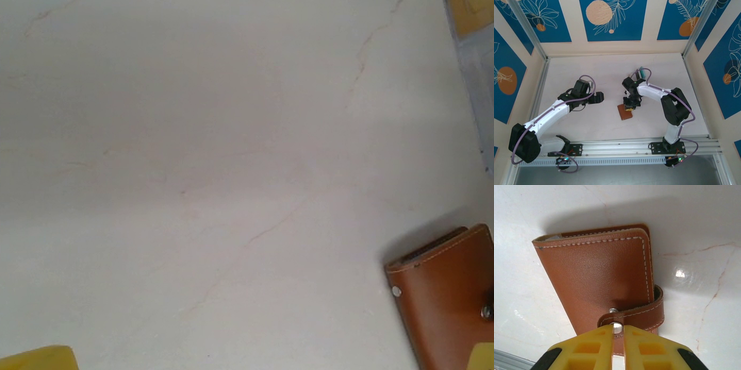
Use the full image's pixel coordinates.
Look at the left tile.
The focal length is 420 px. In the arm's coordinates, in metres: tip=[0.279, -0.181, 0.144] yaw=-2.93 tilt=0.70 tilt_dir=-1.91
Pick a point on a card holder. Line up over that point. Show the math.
Card holder: pixel (451, 322)
Going straight down, the gripper lands at: (169, 311)
Offset right in the image ~ 0.169 m
Offset up in the image ~ -0.014 m
Image right, in the arm's axes = (cos(yaw), sin(yaw)) = (cos(-2.93), sin(-2.93)) = (-0.978, -0.210)
Image up, in the arm's axes = (-sin(yaw), cos(yaw)) = (0.210, -0.978)
Move = offset right * image right + offset up * image up = 0.169 * (-0.978, -0.210) + (-0.014) * (0.210, -0.978) = (-0.168, -0.022) m
Goal = tip + move = (0.279, -0.181) + (-0.168, -0.022) = (0.111, -0.203) m
Length of the move = sqrt((-0.168)**2 + (-0.022)**2) = 0.169 m
Lined up to begin with (within 0.02 m)? 0.169 >= 0.02, so no
